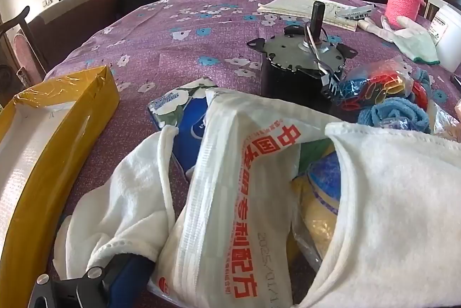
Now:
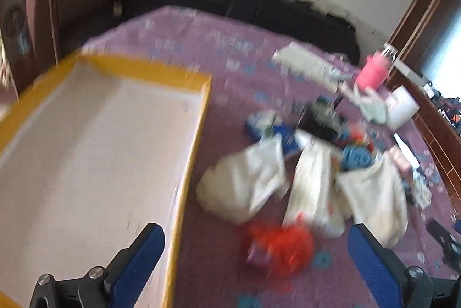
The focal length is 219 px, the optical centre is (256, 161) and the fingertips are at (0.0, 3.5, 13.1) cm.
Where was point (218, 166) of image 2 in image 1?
[72, 216]
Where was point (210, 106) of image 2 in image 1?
[121, 104]
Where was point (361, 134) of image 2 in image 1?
[392, 72]
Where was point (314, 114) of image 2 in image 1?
[269, 53]
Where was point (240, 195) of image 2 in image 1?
[70, 270]
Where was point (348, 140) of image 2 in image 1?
[365, 90]
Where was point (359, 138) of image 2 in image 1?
[389, 79]
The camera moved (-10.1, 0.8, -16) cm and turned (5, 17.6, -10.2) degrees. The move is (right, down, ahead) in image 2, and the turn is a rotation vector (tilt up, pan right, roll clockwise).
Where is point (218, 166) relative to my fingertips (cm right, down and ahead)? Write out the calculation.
Match in image 1: (72, 216)
Lens distortion: too large to triangulate
Depth by eye ≈ 21.7 cm
Right of the camera = (x - centre x) * depth / focal length = (218 - 256) * 21.7 / 219 = -3.8 cm
Down from the camera = (y - centre y) * depth / focal length = (166 - 161) * 21.7 / 219 = 0.5 cm
Offset = (right, down, depth) - fingertips = (-3.8, 0.5, 21.7) - (0.0, 3.5, 13.1) = (-3.8, -3.0, 8.6) cm
Between the fingers? no
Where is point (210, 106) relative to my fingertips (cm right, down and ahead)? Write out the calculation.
Match in image 1: (121, 104)
Lens distortion: too large to triangulate
Depth by eye ≈ 30.2 cm
Right of the camera ≈ -6.6 cm
Down from the camera ≈ -7.9 cm
Offset = (right, down, depth) - fingertips = (-6.6, -7.9, 30.2) - (0.0, 3.5, 13.1) = (-6.6, -11.4, 17.1) cm
Between the fingers? no
